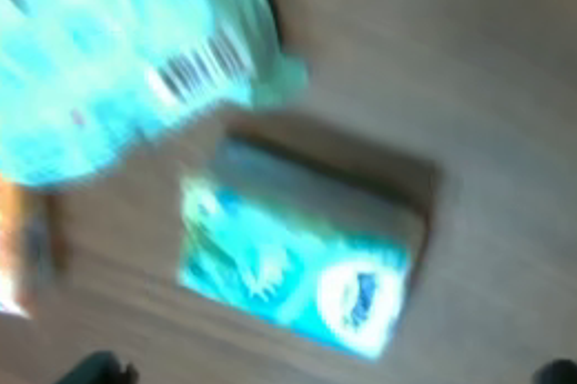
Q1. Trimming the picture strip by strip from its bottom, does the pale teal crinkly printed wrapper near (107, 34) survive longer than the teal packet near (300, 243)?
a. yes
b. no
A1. a

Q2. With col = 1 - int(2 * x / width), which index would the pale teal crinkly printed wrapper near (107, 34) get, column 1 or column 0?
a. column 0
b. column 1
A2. b

